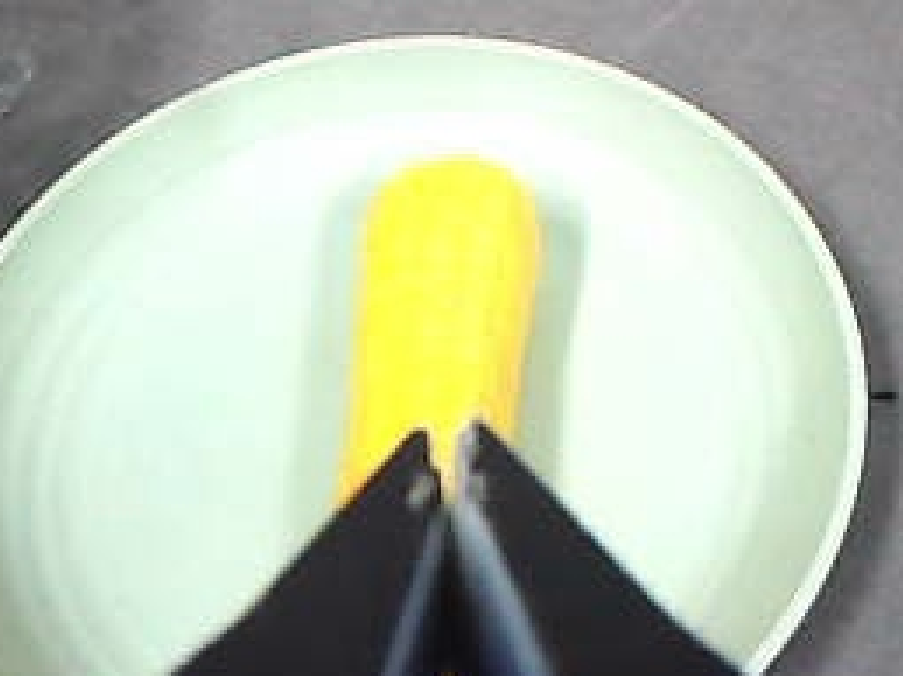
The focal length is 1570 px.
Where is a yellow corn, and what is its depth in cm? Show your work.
Position in the image: (449, 246)
Edge pixels: (359, 324), (526, 341)
Size in pixels = √((526 − 359)² + (341 − 324)²) = 168 px
Actual size ≈ 3.6 cm
Distance = focal length × actual size / size in pixels = 1570 × 3.6 / 168 = 33.6 cm
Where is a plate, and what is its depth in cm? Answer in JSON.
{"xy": [131, 422], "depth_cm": 35.4}
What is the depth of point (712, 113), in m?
0.404
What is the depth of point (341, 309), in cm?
36.9
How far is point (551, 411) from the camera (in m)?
0.346
